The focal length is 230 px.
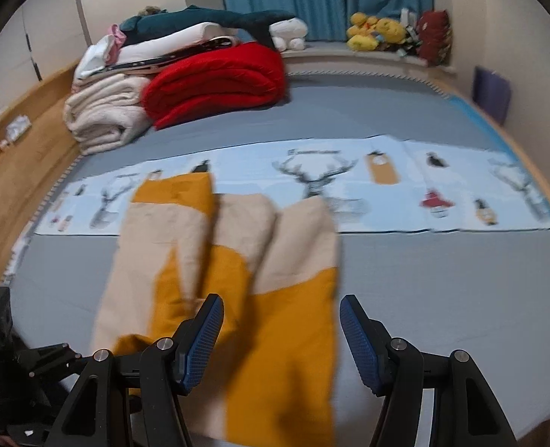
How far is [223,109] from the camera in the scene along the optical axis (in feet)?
2.68

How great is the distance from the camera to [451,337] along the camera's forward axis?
22.5cm

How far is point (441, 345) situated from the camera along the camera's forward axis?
223mm

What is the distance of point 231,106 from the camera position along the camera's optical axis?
31.30 inches

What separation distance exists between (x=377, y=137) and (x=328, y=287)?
48.2 cm

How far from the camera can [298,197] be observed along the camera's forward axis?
44.9 cm

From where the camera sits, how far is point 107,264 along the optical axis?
16.38 inches

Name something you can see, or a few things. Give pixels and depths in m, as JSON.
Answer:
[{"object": "light blue printed strip", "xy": [392, 181], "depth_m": 0.444}, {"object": "garment", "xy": [279, 339], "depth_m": 0.242}, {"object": "red blanket", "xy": [219, 80], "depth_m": 0.702}]

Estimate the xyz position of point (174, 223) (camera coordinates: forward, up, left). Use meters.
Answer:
(0.291, 0.001, 0.135)

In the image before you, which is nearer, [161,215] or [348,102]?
[161,215]

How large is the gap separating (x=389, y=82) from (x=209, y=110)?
883mm

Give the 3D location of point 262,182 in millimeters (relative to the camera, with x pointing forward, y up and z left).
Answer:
(496, 87, 28)

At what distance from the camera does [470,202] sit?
374mm

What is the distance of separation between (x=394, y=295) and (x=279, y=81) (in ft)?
2.50

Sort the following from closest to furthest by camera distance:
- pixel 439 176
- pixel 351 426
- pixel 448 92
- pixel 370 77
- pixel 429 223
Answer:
pixel 351 426, pixel 429 223, pixel 439 176, pixel 448 92, pixel 370 77

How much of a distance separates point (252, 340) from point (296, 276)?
9.6cm

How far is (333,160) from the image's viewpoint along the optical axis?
514 mm

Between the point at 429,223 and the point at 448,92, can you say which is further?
the point at 448,92
